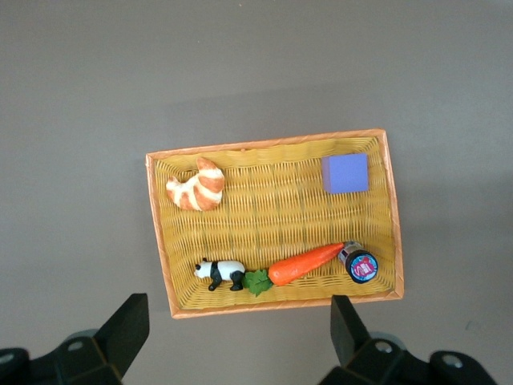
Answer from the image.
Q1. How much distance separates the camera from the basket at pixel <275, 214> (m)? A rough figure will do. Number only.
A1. 0.57

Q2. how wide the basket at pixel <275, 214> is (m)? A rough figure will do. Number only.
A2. 0.28

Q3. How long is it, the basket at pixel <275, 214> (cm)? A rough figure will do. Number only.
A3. 40

